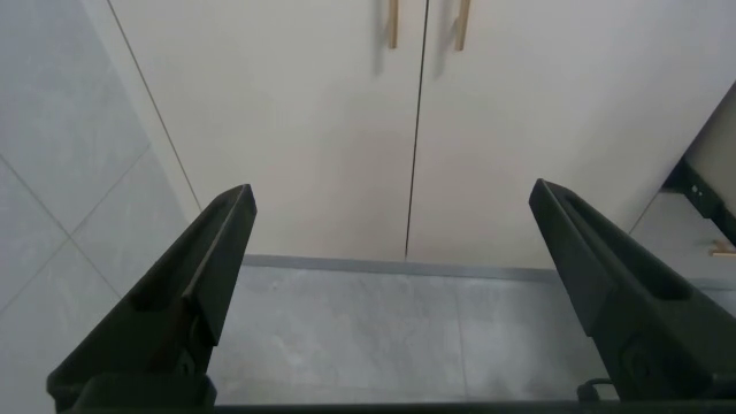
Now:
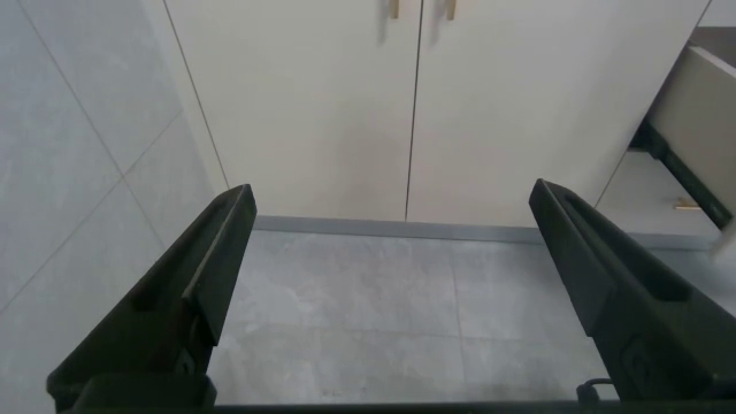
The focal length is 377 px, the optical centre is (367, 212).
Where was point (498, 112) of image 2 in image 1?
[513, 150]
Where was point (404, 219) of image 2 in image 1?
[404, 258]
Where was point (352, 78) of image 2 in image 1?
[343, 113]
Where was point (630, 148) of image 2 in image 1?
[664, 189]
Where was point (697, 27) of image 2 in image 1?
out of view
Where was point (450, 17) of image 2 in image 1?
[458, 48]
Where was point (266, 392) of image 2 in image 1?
out of view
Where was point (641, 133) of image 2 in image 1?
[678, 174]
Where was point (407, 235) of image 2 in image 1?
[408, 272]
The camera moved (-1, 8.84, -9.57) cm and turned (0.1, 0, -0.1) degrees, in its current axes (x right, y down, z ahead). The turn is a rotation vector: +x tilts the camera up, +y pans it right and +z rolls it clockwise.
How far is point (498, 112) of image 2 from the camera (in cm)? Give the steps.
Match in image 1: (513, 150)
Lens distortion: small
Corrected for the turn = (513, 150) rotated by (-0.1, 0, 0.1) degrees = (513, 151)
Disparity in y = 151 - 112 = 39 px
Pixels from centre = 151 - 212 = -61 px
Depth = (focal length * move down - pixels from centre * move ahead) / disparity = (377 * 8.84 - (-61) * (-9.57)) / 39 = (3332.68 - 583.77) / 39 = 2748.91 / 39 = 70.5 cm
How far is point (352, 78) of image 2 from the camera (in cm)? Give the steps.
Match in image 1: (343, 113)
Lens distortion: small
Corrected for the turn = (343, 113) rotated by (-0.1, 0, 0.1) degrees = (343, 114)
Disparity in y = 114 - 78 = 36 px
Pixels from centre = 114 - 212 = -98 px
Depth = (focal length * move down - pixels from centre * move ahead) / disparity = (377 * 8.84 - (-98) * (-9.57)) / 36 = (3332.68 - 937.86) / 36 = 2394.82 / 36 = 66.5 cm
